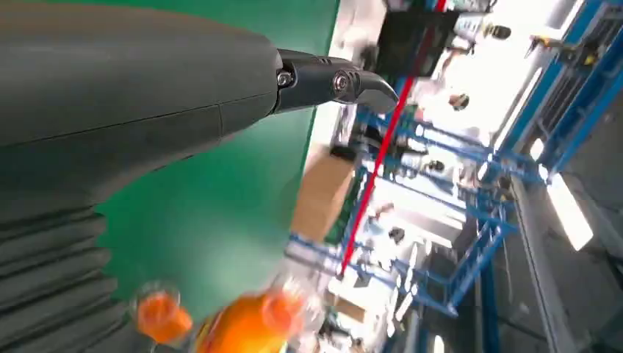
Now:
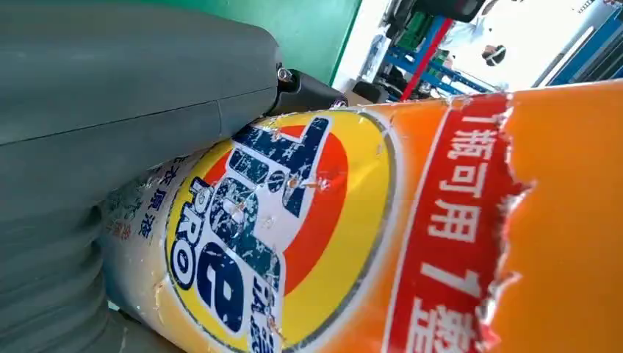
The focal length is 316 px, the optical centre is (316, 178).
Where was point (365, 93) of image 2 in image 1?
[343, 154]
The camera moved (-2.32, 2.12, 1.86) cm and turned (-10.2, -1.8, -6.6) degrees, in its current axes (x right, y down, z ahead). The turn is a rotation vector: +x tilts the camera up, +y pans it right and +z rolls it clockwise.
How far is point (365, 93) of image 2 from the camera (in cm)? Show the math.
In image 1: (343, 154)
Lens distortion: small
Without the rotation = (343, 154) rotated by (10.2, 1.8, 6.6) degrees = (360, 100)
Shift in y = 100 − 93 = 7 px, too small to triangulate
Depth ≈ 112.8 cm
